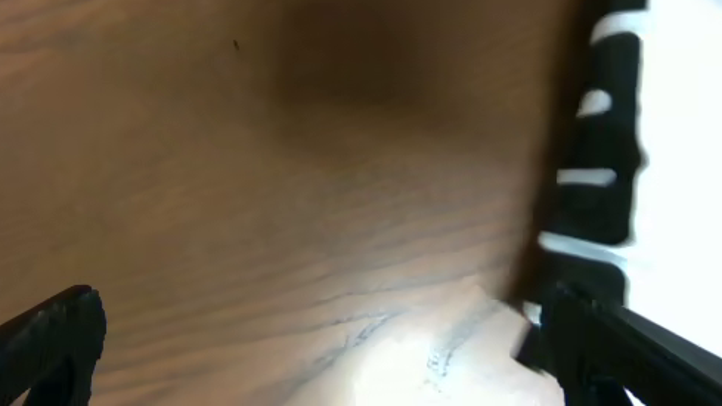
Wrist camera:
In which direction and by how much should the end effector translate sideways to align with the clothes near (601, 155)? A rough figure will do.
Right by 116 millimetres.
If the gripper moves 200 millimetres in the direction it points, is it still short of the clothes near (601, 155), or not?
No.
